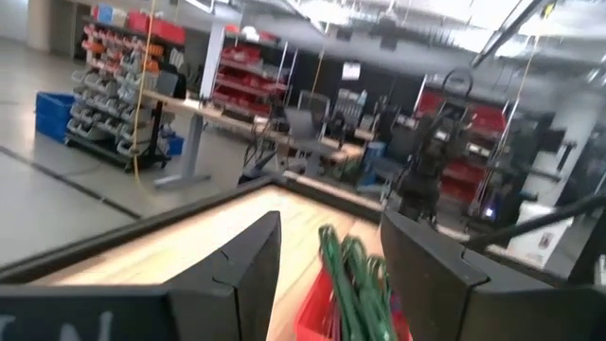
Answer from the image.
### The red basket at (x=314, y=316): nearer than 7in to the end effector's fingertips? (yes/no)
No

